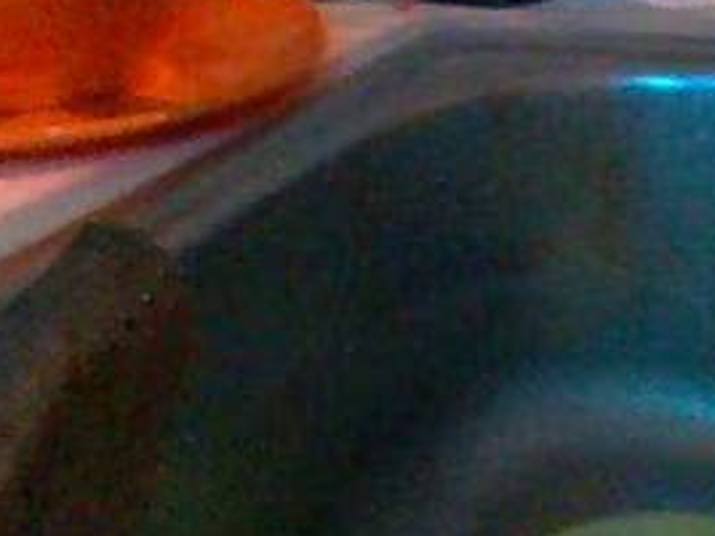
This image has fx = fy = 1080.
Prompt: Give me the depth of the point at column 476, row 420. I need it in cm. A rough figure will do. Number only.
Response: 45

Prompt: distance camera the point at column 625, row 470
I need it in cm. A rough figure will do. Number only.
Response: 45

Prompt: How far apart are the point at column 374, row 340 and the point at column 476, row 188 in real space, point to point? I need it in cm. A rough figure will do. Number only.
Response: 8

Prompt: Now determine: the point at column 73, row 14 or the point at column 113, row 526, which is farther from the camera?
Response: point at column 73, row 14

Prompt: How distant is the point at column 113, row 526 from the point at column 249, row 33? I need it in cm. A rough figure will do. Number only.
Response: 42

